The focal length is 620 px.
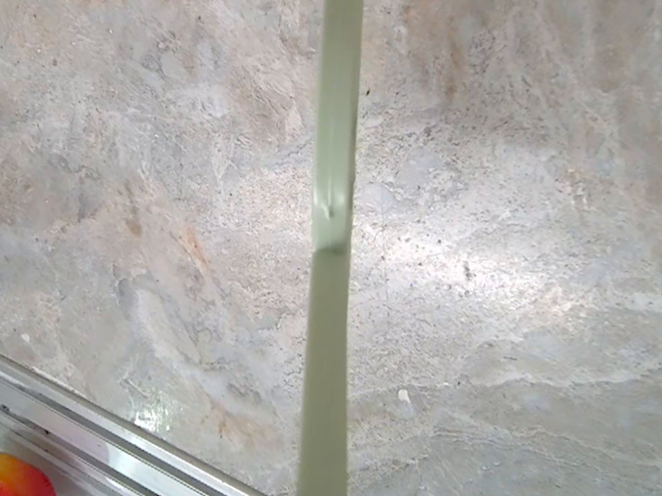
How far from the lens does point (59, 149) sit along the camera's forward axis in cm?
35.4

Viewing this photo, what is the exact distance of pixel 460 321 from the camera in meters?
0.28

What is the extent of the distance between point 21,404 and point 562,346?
38.2 cm

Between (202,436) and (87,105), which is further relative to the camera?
(202,436)

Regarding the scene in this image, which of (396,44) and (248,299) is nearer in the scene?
(396,44)

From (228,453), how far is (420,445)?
0.13 metres

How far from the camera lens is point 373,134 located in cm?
26.8

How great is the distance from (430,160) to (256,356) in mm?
146

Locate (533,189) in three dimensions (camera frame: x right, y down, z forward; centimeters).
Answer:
(7.8, -2.2, 24.8)

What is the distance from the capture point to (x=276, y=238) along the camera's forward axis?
309 millimetres

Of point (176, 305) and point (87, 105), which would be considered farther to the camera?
point (176, 305)

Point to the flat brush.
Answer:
(331,106)

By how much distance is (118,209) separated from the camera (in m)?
0.35

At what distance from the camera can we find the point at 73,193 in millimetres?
361

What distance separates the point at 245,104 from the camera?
29.0 centimetres

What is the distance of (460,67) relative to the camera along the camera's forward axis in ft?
0.80

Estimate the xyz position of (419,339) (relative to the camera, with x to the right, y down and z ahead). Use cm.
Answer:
(4.0, 3.9, 29.5)

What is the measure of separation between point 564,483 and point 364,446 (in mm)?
96
